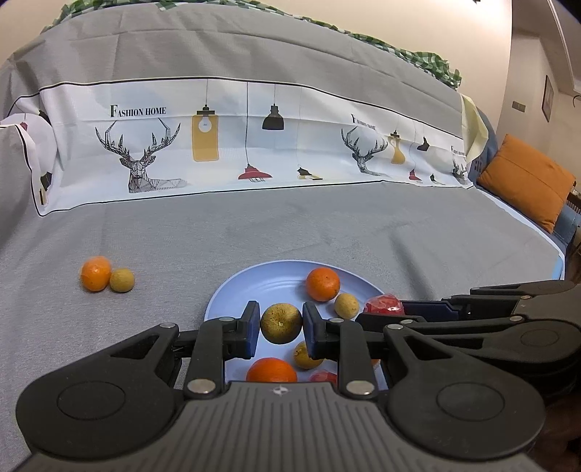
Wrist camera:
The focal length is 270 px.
camera range to the light blue plate at column 269, row 287:
11.7 inches
lens-to-brownish-yellow round fruit at column 281, row 323 distance:
5.2 inches
real distance the white printed cloth at column 254, row 145 to the small yellow fruit at column 122, row 280:
18.8 inches
sensor-to-white printed cloth at column 254, row 145 distance:
24.6 inches
closest to lens, pixel column 427, row 288 or the small yellow fruit at column 122, row 280:
the small yellow fruit at column 122, row 280
pixel column 513, row 283 vs pixel column 238, row 289 depth delta:
4.7 inches
